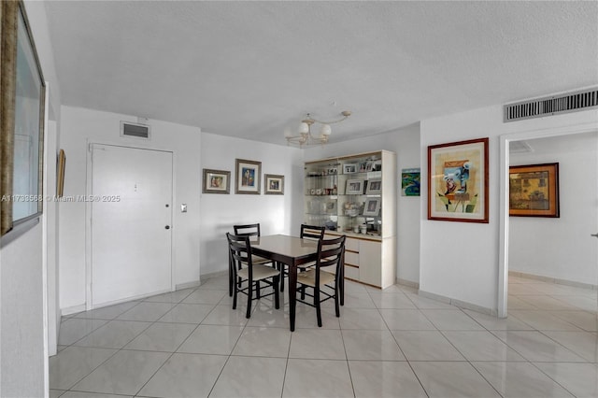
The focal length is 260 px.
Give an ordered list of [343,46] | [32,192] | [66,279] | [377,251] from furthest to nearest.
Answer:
1. [377,251]
2. [66,279]
3. [343,46]
4. [32,192]

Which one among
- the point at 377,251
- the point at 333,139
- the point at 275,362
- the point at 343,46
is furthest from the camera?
the point at 333,139

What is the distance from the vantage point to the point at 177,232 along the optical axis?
391 cm

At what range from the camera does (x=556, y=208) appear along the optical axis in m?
4.24

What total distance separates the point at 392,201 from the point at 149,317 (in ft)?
12.2

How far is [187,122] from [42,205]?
2664 millimetres

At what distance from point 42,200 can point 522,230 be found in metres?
6.23

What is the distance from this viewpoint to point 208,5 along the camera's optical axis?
1.50 m

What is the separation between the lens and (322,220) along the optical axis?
5133mm

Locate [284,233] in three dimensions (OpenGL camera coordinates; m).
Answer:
(-0.30, -0.71, -5.44)

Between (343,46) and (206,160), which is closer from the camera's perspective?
(343,46)

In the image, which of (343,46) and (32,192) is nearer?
(32,192)

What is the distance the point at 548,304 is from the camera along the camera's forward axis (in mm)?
3426

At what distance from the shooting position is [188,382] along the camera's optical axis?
6.49 feet

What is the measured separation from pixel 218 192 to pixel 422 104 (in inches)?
131

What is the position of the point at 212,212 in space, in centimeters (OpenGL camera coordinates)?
(-148, -23, -447)

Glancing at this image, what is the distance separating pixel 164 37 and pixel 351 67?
4.61ft

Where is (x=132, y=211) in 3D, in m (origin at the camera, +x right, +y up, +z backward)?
(-2.24, -0.17, -3.52)

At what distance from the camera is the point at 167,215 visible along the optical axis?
3.81m

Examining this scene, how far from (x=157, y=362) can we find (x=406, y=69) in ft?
10.6

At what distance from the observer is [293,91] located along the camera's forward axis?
263 centimetres

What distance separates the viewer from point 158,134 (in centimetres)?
371
